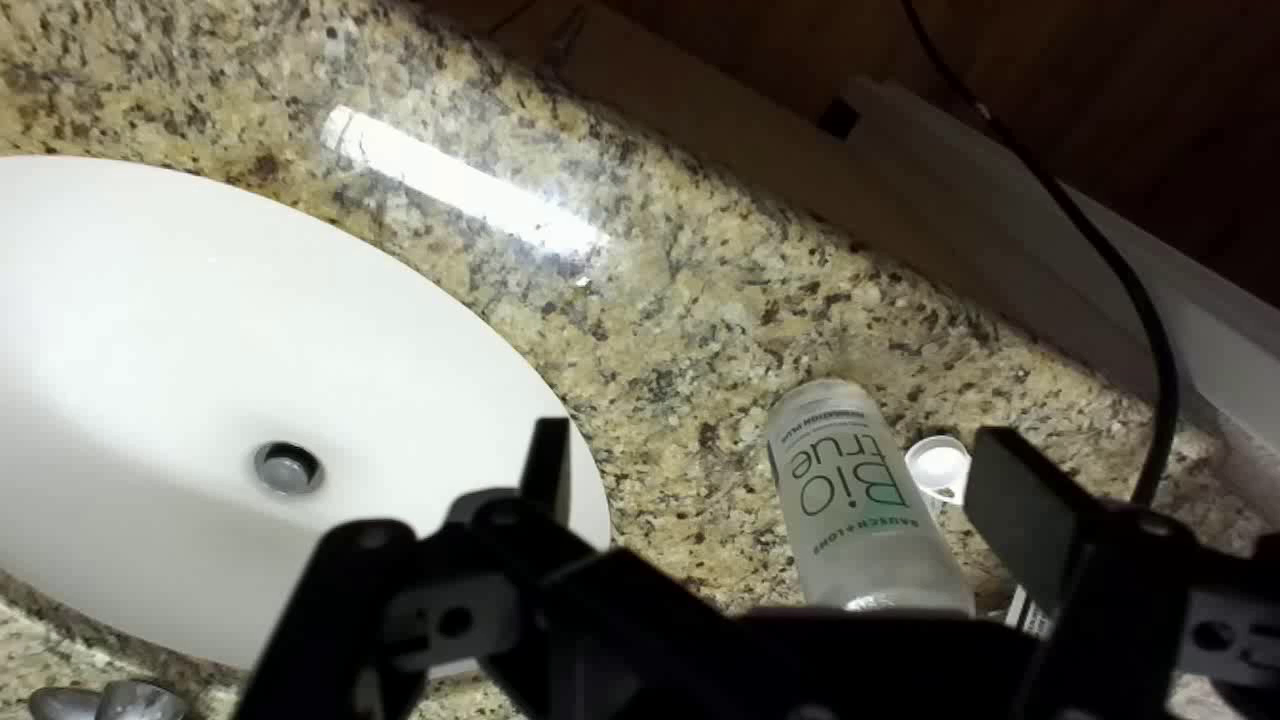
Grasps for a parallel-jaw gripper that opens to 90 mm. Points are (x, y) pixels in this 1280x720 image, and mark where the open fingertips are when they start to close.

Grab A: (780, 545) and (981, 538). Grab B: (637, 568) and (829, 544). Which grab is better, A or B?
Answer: A

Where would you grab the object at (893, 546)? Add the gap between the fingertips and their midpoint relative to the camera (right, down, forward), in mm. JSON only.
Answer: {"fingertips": [[774, 558], [975, 527]], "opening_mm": 76, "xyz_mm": [90, 69, 282]}

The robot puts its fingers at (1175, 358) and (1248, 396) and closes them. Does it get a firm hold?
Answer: No

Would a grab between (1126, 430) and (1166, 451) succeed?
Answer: Yes

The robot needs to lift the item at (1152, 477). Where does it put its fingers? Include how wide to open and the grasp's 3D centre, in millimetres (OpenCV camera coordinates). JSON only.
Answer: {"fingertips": [[1119, 416], [1189, 451]], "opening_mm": 48, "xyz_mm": [259, 35, 368]}

